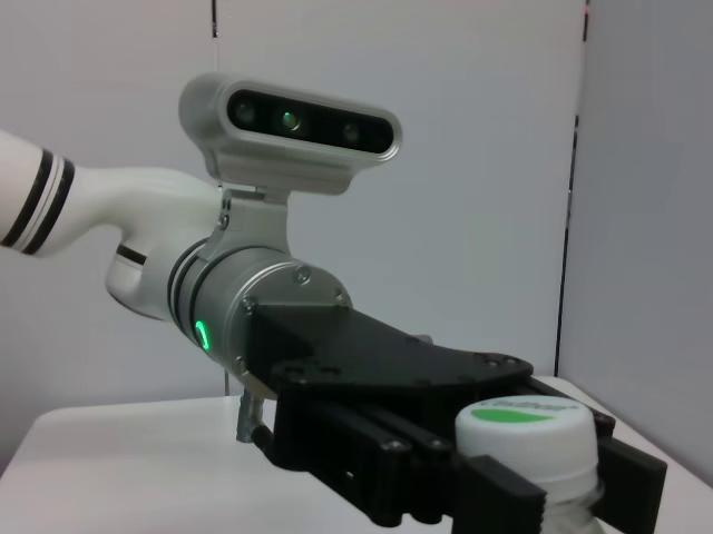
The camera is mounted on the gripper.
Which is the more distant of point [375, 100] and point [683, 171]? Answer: point [375, 100]
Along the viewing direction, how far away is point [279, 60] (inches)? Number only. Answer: 27.0
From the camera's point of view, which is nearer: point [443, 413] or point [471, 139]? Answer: point [443, 413]
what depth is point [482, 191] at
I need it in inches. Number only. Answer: 30.1
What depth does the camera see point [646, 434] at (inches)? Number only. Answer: 27.0
